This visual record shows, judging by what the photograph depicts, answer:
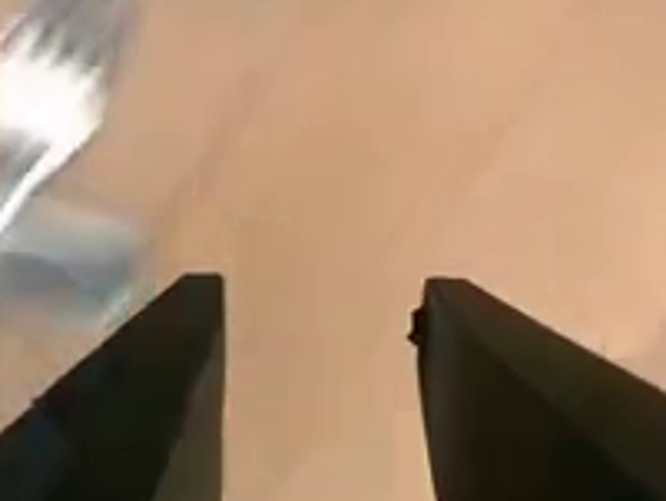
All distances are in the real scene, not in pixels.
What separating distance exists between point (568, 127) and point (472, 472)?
0.140 metres

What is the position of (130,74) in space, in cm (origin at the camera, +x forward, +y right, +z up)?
(20.3, -3.9, 3.4)

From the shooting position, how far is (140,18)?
0.203m

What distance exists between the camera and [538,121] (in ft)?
0.714

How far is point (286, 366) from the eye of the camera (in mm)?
211

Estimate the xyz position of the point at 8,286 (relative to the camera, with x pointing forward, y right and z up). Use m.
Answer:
(0.201, -0.062, -0.007)

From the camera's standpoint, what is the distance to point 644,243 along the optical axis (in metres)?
0.223

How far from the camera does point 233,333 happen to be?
20.9cm

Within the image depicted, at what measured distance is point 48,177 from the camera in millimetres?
201

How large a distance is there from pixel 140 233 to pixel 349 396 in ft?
0.168

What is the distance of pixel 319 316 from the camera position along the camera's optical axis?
21.2cm

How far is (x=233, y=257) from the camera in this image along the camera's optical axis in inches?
8.21

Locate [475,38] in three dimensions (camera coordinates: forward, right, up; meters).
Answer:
(0.215, 0.028, 0.042)

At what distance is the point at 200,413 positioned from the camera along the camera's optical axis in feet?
0.283

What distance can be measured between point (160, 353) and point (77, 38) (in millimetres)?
131
